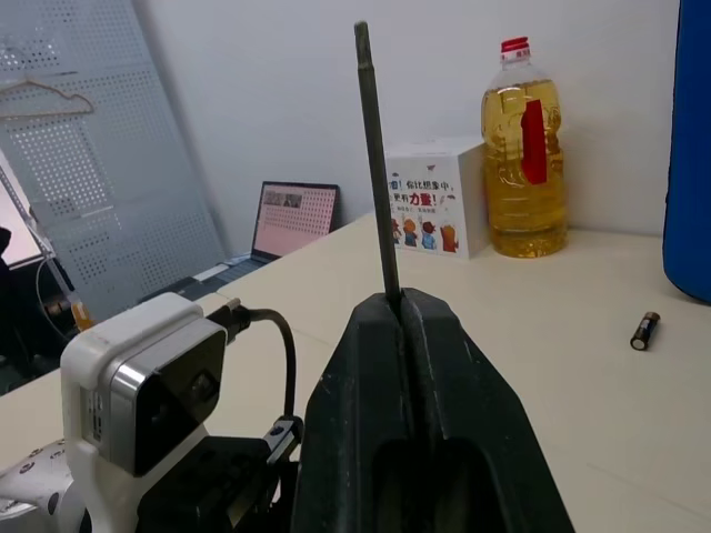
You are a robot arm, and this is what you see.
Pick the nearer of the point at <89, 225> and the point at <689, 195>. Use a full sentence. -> From the camera's viewpoint, the closer of the point at <89, 225> and the point at <689, 195> is the point at <689, 195>.
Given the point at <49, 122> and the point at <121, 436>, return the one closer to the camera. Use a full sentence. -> Between the point at <49, 122> and the point at <121, 436>, the one more in the foreground is the point at <121, 436>.
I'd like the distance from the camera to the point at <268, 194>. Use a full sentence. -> The camera is separated from the point at <268, 194> by 1142 mm.
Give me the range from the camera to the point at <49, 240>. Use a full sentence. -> From where the picture was taken, the point at <49, 240> is about 1215 mm away.
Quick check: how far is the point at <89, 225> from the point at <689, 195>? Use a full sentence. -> The direct distance between the point at <89, 225> and the point at <689, 195> works out to 1392 mm.
